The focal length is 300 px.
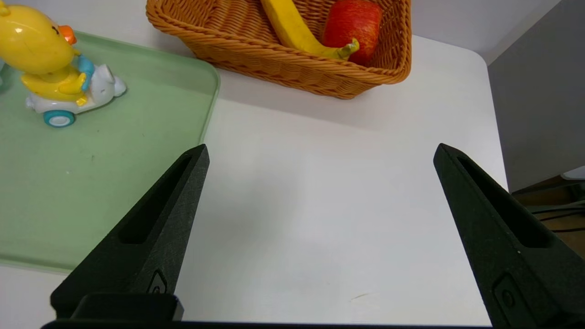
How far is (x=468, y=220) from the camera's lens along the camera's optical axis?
93mm

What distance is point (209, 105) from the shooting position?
0.36 m

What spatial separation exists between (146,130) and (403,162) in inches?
12.35

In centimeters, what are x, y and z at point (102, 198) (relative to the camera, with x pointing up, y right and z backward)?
(-3.2, -19.5, -29.9)

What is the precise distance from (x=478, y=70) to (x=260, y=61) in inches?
14.38

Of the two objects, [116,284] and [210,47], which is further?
[210,47]

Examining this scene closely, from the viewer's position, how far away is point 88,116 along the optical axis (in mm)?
331

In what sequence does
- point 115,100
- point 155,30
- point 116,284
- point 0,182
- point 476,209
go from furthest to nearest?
point 155,30 → point 115,100 → point 0,182 → point 476,209 → point 116,284

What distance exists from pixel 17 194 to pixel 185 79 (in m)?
0.21

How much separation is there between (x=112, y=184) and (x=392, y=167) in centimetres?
32.1

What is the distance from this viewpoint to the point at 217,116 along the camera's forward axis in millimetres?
361

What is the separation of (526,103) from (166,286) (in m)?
0.83

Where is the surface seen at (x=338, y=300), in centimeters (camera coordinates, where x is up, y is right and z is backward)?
(-13.5, 4.5, -29.9)

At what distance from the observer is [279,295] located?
0.955ft

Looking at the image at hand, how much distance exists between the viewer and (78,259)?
274 mm

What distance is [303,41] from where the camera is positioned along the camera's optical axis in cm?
37.5

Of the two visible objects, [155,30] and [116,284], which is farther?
[155,30]

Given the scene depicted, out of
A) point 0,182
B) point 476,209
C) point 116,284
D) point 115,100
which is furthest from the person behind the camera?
point 115,100

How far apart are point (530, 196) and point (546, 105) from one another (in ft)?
1.04

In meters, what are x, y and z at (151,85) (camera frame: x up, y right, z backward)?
(0.099, -0.175, -0.360)

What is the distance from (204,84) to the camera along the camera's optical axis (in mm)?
372

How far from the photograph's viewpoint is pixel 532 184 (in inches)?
31.39
